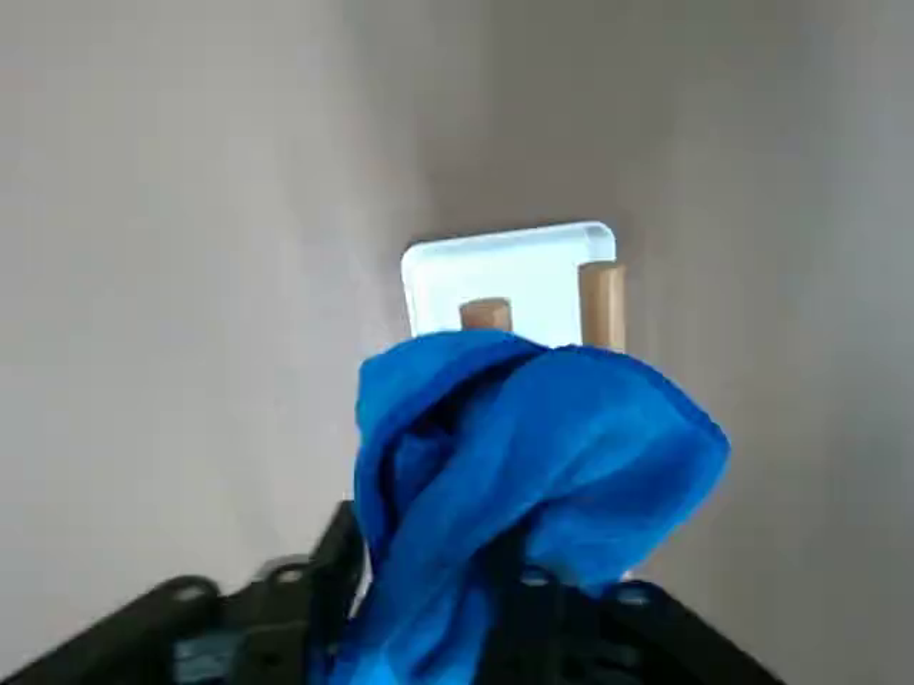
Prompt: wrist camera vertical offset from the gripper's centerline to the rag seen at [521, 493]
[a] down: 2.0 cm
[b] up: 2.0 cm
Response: b

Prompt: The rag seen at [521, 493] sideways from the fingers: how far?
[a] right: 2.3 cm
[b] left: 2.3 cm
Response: a

